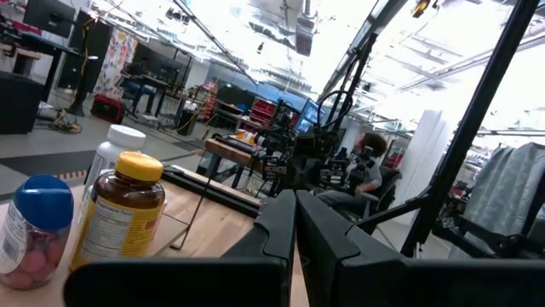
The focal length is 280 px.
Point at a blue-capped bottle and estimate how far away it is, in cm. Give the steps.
Location: (35, 230)
Edge pixels: (17, 288), (51, 176)
Size in the image = √((51 − 17)² + (288 − 176)²) = 117 px
True size ≈ 10.3 cm
Depth = focal length × true size ÷ size in the image = 280 × 10.3 ÷ 117 = 24.6 cm
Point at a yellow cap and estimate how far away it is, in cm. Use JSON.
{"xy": [137, 165], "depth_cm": 28.8}
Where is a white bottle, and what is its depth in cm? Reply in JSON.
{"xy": [125, 137], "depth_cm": 40.2}
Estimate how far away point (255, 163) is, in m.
1.802
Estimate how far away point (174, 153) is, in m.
4.219
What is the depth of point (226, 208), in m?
0.759
